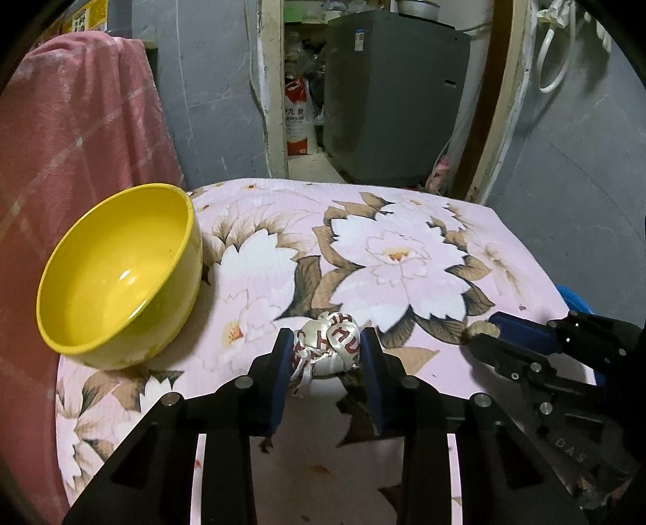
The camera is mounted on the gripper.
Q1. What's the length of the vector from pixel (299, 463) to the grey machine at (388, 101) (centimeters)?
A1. The distance is about 103.0 cm.

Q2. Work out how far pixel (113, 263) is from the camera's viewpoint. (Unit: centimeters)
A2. It's 15.1 cm away.

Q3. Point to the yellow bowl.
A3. (117, 270)

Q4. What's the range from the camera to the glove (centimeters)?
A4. I can't tell, because I don't see any glove.

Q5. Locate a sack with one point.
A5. (299, 121)

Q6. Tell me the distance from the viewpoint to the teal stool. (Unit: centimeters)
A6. I can't find the teal stool in this picture.

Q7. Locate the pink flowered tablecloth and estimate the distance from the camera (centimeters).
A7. (403, 226), 18.0 cm

